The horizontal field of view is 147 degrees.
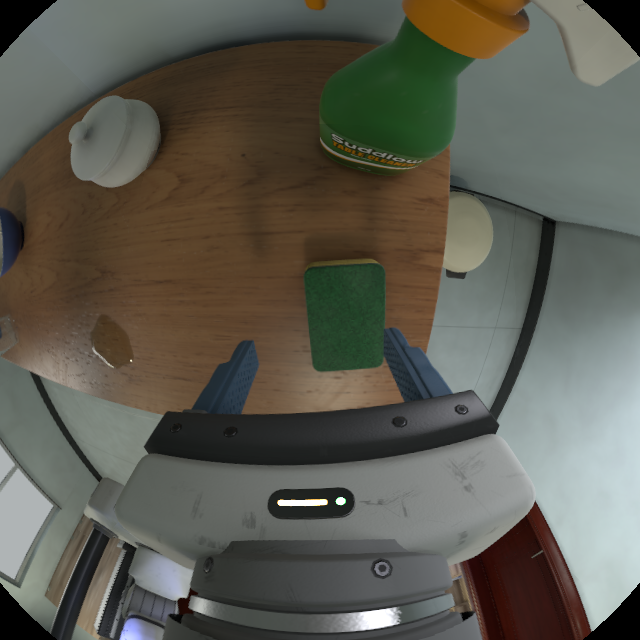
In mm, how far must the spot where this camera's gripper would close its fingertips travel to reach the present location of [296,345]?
89

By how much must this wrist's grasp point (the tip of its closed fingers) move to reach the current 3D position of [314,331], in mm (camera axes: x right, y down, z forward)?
(-4, -9, 44)

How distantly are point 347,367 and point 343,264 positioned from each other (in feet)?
0.30

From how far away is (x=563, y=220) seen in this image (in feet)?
2.40

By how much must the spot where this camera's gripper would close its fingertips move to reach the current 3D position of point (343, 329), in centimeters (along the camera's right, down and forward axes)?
(2.0, -1.0, 4.4)

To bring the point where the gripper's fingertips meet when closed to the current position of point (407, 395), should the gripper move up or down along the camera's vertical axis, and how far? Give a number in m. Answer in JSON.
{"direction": "down", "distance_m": 0.018}

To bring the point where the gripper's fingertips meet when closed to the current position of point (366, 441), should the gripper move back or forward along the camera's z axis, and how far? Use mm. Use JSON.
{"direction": "back", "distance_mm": 102}

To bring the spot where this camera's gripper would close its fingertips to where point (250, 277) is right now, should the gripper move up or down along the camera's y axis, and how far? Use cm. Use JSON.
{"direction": "up", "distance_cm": 5.8}

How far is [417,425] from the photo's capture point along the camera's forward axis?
6.3 cm

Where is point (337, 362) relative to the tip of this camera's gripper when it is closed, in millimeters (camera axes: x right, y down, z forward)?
(16, 19, 56)

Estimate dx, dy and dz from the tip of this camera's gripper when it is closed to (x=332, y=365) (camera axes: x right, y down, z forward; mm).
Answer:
(12, 22, 57)

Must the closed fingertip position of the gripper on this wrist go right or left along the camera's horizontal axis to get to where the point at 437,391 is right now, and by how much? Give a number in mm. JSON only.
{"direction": "right", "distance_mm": 49}

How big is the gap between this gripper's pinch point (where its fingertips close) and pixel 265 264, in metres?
0.10

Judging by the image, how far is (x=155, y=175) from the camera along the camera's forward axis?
181 millimetres

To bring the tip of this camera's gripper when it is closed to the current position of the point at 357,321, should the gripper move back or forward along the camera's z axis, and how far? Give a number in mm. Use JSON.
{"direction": "forward", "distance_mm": 41}

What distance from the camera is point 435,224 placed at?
202mm

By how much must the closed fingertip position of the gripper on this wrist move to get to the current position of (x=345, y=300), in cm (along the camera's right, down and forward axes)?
(2.1, -3.4, 3.4)

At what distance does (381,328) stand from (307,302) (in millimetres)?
66

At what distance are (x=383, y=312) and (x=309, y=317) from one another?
0.06 meters

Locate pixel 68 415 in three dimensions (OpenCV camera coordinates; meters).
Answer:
(-2.703, 1.027, 1.553)
